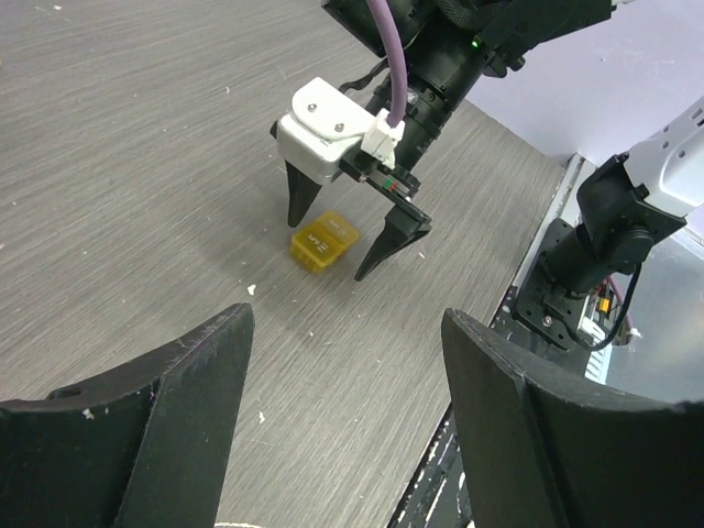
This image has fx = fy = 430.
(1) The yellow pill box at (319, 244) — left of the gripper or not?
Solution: yes
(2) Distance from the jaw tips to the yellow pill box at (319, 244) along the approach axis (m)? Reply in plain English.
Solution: The forward distance from the fingertips along the approach axis to the yellow pill box at (319, 244) is 0.178 m.
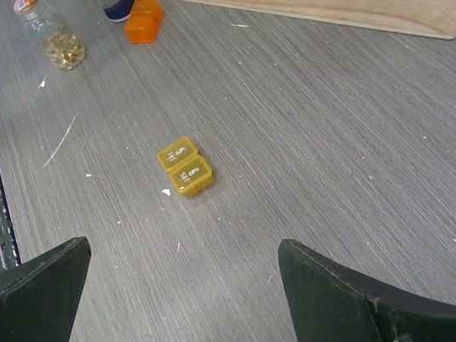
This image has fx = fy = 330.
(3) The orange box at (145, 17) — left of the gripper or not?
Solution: yes
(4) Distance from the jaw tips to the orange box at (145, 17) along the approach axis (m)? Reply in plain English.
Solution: The forward distance from the fingertips along the approach axis to the orange box at (145, 17) is 0.400 m.
